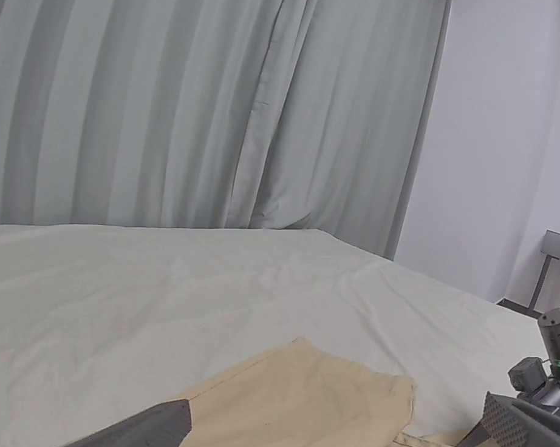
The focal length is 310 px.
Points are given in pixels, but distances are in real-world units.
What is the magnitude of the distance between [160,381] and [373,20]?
6.136ft

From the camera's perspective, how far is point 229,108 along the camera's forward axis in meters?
1.289

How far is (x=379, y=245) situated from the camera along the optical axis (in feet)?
7.124

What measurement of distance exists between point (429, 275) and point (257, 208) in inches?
53.90

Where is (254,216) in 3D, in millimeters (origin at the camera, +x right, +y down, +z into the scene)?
(-122, -33, 1531)

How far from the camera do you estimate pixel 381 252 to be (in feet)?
7.226

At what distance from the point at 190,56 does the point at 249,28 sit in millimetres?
294

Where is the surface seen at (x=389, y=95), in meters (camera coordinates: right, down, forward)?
(0.654, -0.807, 1.809)

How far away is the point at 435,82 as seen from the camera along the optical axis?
2033 mm

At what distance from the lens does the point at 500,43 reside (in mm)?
1716

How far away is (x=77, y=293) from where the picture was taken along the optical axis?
569 millimetres

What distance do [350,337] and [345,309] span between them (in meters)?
0.145

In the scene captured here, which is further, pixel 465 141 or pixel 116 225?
pixel 465 141

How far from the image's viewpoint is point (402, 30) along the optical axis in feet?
5.587

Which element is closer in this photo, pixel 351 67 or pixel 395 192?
pixel 351 67

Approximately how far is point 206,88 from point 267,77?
0.880ft

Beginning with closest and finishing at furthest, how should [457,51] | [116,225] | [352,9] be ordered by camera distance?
[116,225] → [352,9] → [457,51]

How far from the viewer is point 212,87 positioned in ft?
3.948

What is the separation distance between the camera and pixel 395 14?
1.623 metres

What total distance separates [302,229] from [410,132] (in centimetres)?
107.7

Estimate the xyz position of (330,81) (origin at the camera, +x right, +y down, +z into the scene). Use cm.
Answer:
(23.8, -71.8, 150.3)

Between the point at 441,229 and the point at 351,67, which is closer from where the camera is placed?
the point at 351,67

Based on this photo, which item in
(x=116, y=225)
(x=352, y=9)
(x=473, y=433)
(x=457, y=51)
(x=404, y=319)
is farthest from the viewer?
(x=457, y=51)
